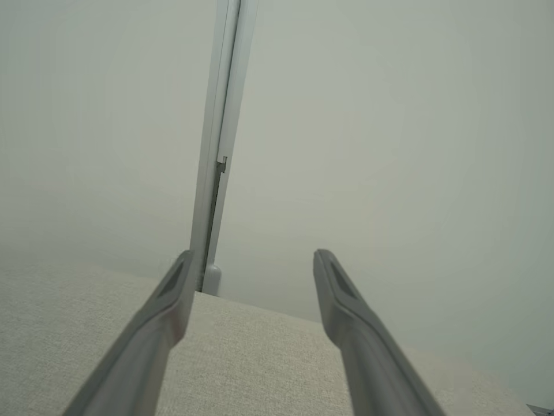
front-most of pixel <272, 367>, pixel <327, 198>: pixel <272, 367>
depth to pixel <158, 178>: 62.5 cm
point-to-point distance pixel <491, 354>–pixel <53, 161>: 113.2 cm
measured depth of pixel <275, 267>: 66.3 cm
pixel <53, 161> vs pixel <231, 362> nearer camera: pixel <231, 362>
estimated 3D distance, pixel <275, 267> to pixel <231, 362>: 40.7 cm
